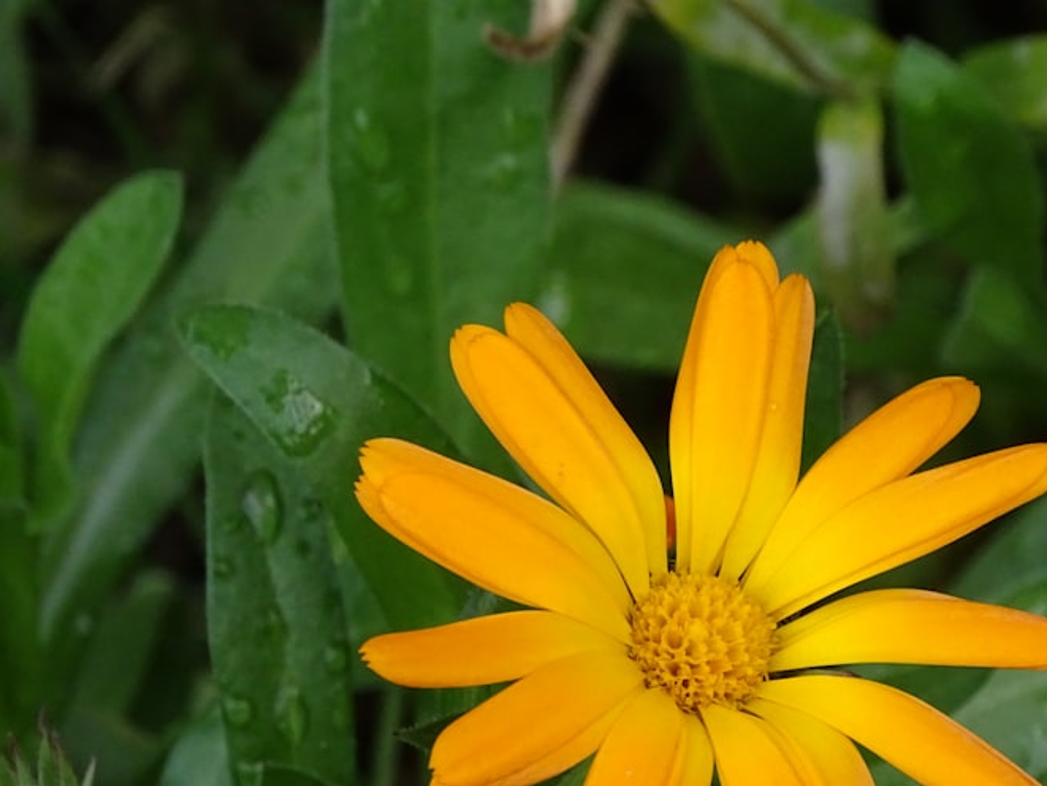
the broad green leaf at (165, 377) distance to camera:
256mm
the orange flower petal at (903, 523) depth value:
182mm
